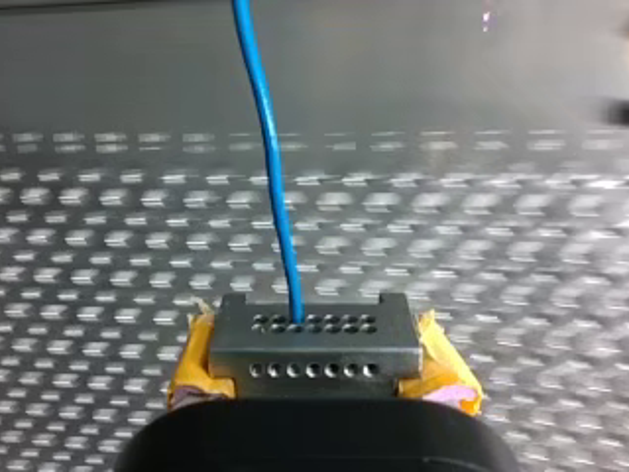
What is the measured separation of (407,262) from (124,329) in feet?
0.468

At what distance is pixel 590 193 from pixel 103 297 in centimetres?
22.1

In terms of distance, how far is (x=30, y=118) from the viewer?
0.261 m

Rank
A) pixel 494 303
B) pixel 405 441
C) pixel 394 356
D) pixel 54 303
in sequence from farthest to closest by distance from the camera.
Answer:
pixel 54 303 → pixel 494 303 → pixel 394 356 → pixel 405 441

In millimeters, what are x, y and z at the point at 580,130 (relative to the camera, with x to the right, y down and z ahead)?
(99, -39, 225)

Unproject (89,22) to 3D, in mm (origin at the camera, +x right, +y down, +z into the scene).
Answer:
(-91, -86, 242)

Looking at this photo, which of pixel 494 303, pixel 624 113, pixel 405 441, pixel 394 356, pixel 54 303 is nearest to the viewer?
pixel 405 441

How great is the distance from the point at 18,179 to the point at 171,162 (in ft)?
0.250

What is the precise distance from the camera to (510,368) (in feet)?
0.863

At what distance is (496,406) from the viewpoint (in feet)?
0.888

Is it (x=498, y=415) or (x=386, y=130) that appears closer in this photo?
(x=386, y=130)

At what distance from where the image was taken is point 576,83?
219 mm

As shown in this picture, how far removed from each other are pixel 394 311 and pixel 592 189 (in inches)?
5.74

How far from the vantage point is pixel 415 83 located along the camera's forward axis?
8.99 inches

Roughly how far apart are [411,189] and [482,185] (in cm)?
2.8

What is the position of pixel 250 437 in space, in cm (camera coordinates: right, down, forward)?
(-0.8, 2.7, 7.8)

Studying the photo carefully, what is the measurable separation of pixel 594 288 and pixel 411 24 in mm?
128

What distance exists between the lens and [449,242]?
0.813 ft

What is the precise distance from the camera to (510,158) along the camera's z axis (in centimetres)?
23.2

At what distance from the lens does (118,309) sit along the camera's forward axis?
0.940 ft

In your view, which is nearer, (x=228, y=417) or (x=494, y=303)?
(x=228, y=417)

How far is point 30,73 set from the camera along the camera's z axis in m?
0.254
